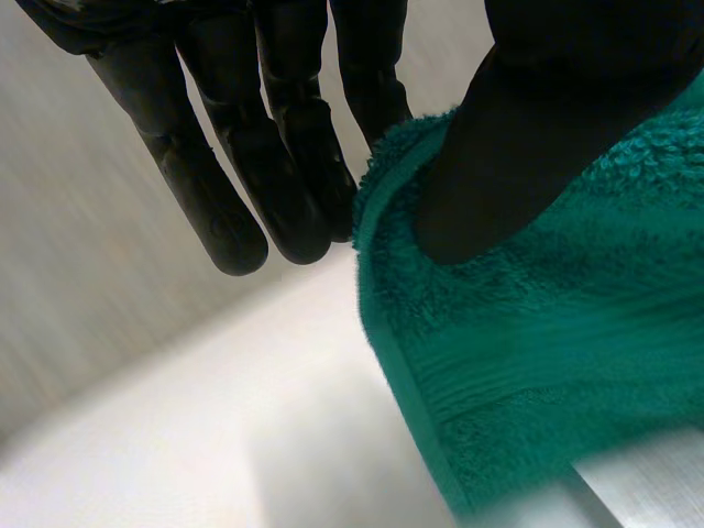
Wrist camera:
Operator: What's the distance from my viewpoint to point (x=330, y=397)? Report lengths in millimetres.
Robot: 302
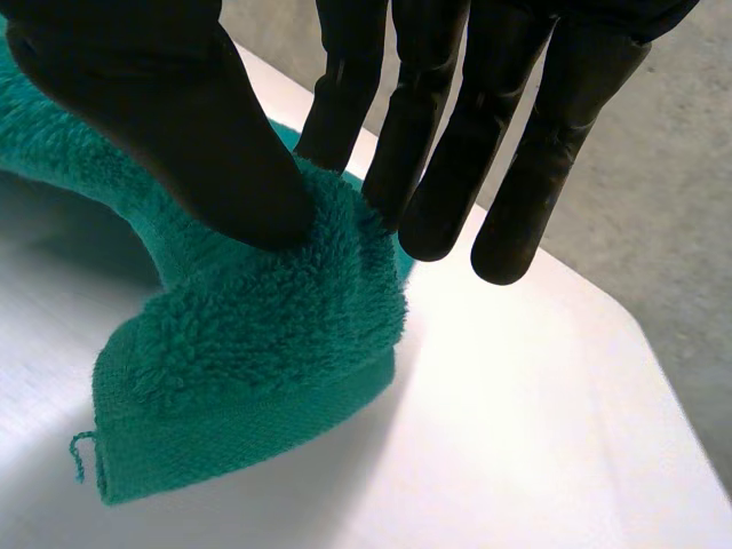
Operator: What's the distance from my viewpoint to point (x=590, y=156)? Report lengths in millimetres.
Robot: 583
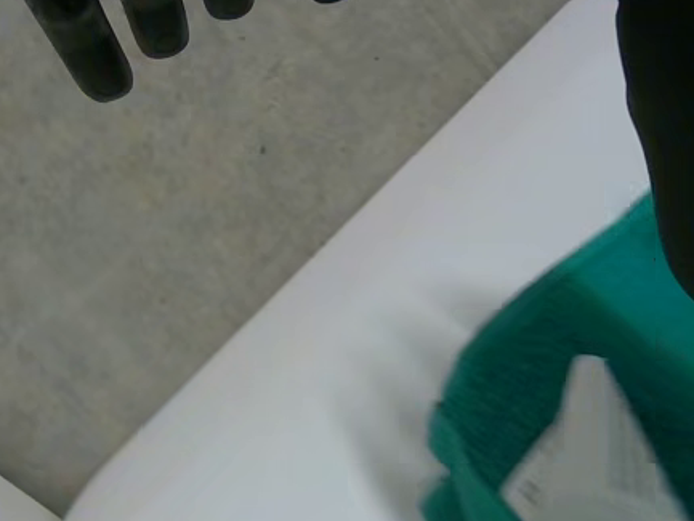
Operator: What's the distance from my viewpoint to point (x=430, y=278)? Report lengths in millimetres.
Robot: 353
